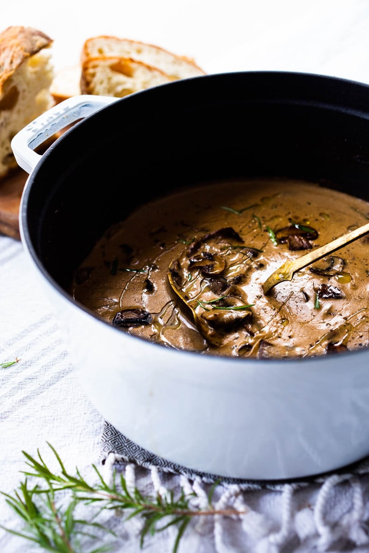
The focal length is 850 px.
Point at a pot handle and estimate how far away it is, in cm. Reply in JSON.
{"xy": [54, 126], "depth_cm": 54.8}
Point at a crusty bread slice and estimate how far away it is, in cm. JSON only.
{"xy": [140, 55], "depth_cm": 70.0}
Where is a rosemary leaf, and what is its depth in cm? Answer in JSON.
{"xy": [238, 211], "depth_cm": 64.8}
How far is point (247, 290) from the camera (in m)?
0.565
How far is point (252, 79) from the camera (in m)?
0.622
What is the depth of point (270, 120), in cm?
64.6
